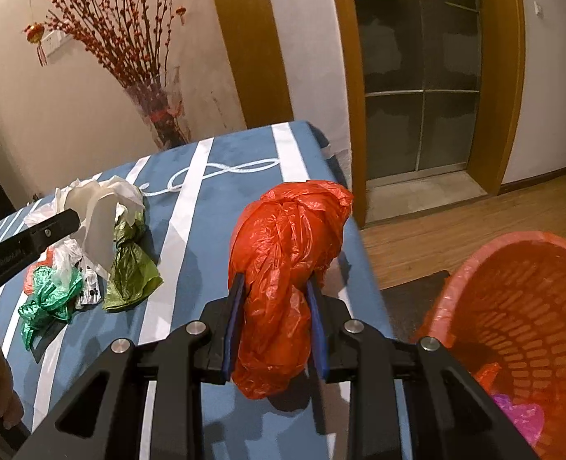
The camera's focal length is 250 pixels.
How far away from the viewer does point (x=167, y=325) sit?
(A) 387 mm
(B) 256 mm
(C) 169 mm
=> C
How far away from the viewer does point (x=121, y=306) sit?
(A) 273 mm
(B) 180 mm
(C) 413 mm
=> B
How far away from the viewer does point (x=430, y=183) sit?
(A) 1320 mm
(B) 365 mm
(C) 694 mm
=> A
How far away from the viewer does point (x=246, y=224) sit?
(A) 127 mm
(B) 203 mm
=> A
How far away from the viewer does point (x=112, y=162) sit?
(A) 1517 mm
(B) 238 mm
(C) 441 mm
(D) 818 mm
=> D
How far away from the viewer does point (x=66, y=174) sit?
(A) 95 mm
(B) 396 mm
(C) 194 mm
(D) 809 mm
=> D
